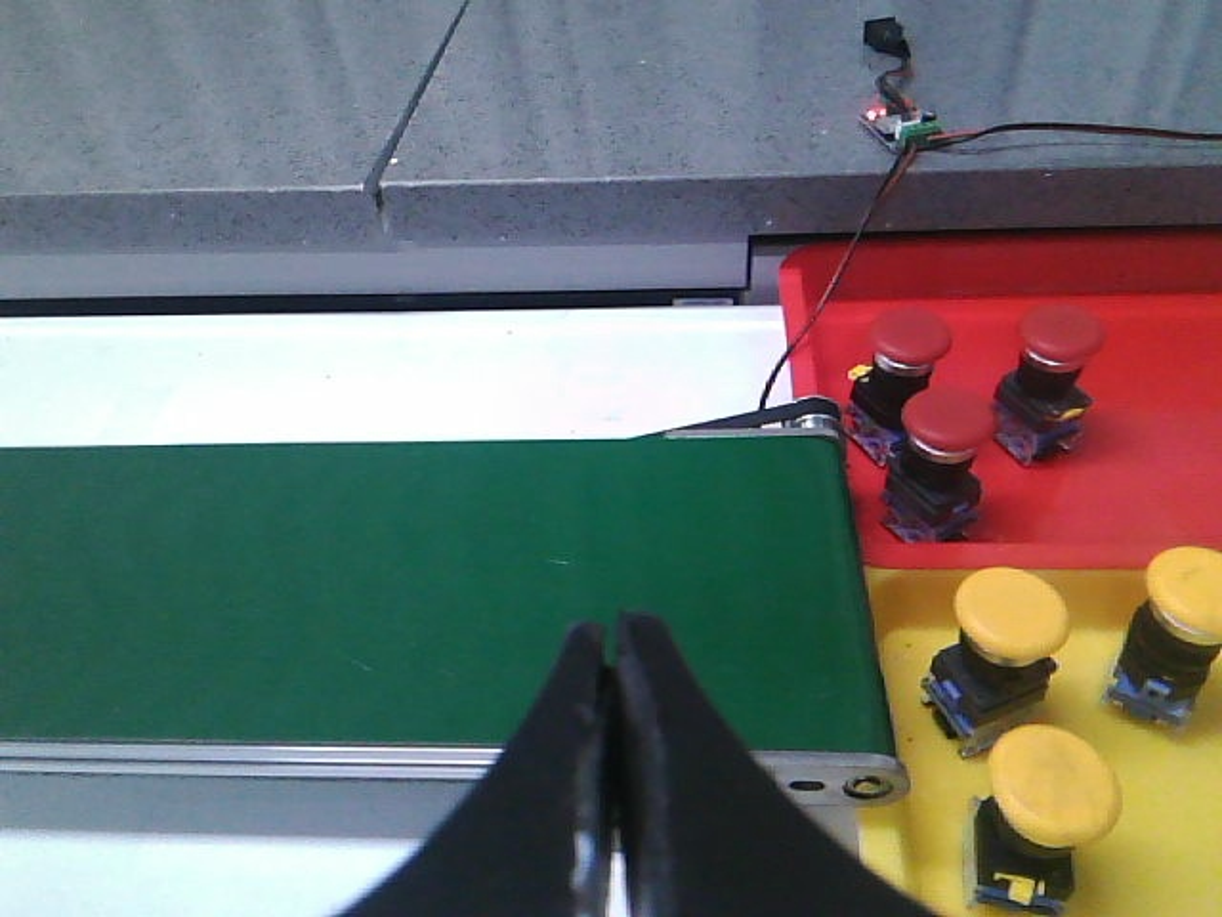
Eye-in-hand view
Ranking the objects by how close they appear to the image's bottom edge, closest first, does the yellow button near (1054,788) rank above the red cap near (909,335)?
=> yes
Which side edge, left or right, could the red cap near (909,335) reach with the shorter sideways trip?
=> right
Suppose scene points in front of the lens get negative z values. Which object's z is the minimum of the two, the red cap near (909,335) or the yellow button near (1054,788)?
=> the red cap
